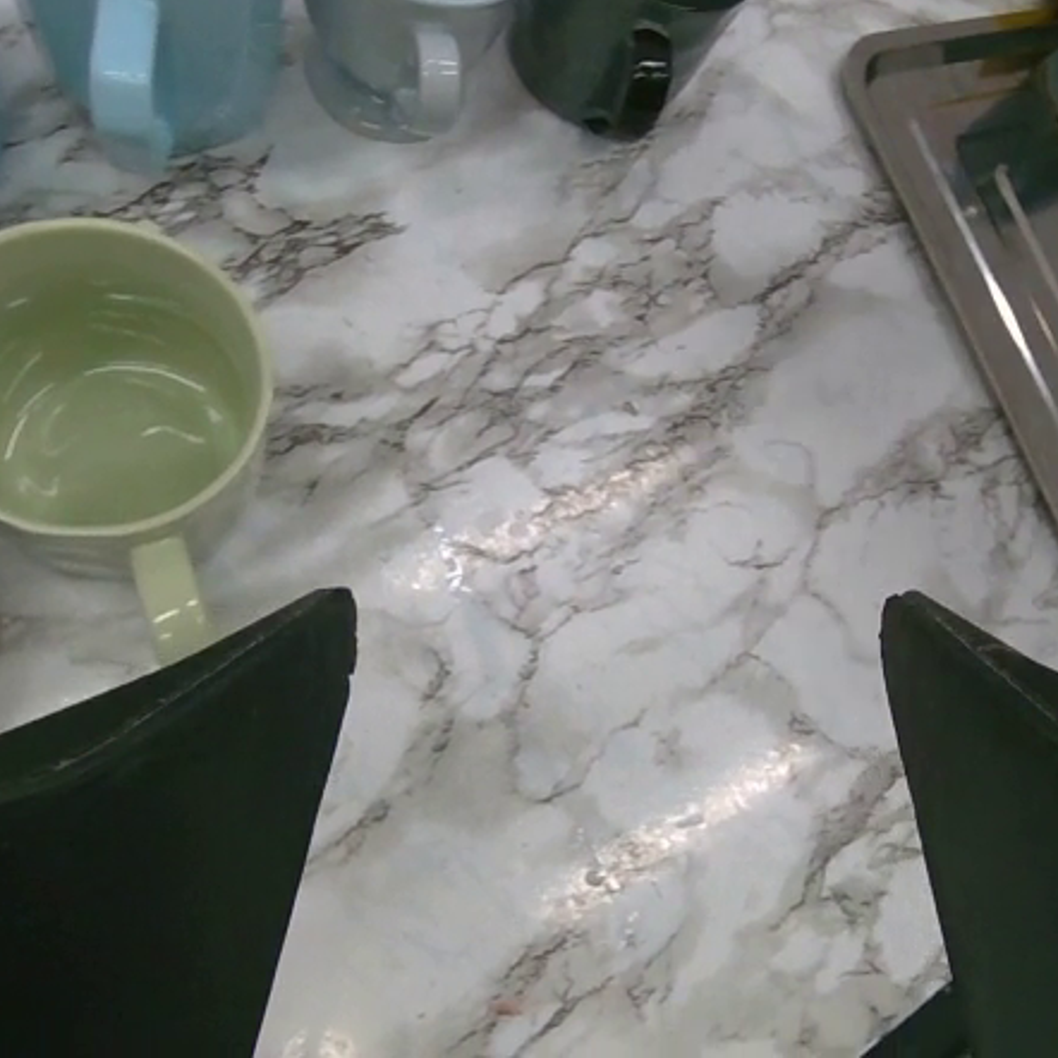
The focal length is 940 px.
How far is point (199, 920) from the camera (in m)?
0.100
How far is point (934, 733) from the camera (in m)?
0.123
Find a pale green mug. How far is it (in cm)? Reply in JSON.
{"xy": [87, 400], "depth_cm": 31.5}
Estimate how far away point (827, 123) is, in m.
0.484
